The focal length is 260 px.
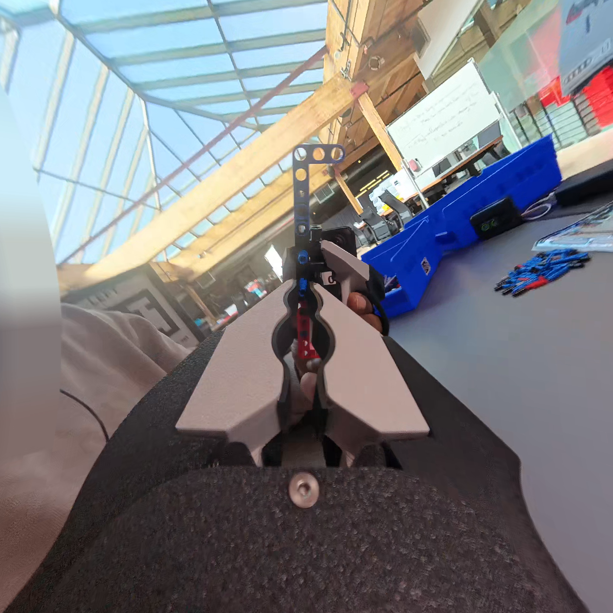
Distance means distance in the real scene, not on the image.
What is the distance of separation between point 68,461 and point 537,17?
5874 millimetres

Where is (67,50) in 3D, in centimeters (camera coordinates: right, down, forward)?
(-351.3, -376.8, 385.5)

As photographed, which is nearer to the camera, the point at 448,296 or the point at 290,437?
the point at 290,437

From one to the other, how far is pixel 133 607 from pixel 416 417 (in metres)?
0.063

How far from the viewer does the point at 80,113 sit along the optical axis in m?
4.373

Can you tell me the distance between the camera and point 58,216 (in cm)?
474.9

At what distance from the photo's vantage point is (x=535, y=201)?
58.4cm

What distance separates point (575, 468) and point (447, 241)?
22.11 inches

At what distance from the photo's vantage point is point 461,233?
0.588 meters

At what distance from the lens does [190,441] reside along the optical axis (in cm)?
6.1

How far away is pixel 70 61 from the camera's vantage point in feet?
12.928

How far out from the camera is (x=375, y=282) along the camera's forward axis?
209 mm

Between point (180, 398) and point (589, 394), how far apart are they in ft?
0.832

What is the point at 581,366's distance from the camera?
0.651ft

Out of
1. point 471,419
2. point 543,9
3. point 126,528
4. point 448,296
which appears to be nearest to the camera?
point 126,528

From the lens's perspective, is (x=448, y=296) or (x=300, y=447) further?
(x=448, y=296)

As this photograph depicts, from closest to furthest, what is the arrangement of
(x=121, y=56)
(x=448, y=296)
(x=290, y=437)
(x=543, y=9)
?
(x=290, y=437)
(x=448, y=296)
(x=543, y=9)
(x=121, y=56)

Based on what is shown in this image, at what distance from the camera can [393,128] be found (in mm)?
2676

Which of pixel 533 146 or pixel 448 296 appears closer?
pixel 448 296

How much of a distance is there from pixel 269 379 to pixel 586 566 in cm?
17.3

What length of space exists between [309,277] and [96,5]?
639.9 centimetres

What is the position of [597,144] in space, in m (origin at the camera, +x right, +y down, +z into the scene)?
(3.449, -1.921, 3.115)

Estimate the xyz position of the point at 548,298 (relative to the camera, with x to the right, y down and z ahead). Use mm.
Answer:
(262, -8, 284)
